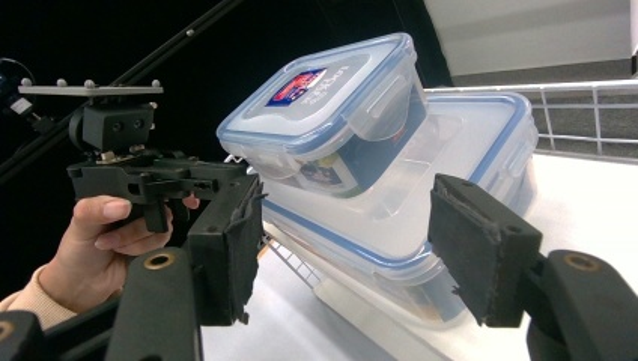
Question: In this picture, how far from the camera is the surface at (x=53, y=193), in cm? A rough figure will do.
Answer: Approximately 99 centimetres.

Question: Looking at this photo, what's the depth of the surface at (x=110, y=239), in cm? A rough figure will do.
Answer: Approximately 23 centimetres.

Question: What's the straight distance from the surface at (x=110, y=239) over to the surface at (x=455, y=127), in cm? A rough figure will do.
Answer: Approximately 24 centimetres.

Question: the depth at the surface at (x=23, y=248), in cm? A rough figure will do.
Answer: Approximately 99 centimetres.

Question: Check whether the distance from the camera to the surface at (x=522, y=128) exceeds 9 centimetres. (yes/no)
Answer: Yes.

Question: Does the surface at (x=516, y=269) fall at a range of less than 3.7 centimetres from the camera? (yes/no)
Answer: No.

